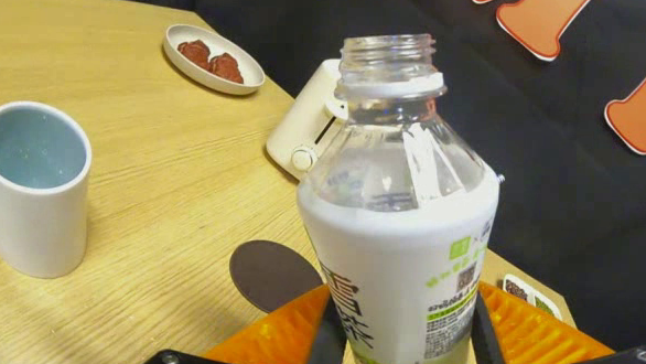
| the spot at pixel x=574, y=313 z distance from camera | 655 mm |
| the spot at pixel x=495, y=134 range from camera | 602 mm |
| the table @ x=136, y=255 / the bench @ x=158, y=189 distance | 90 mm |
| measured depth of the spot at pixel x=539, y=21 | 501 mm |
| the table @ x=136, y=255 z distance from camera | 257 mm |
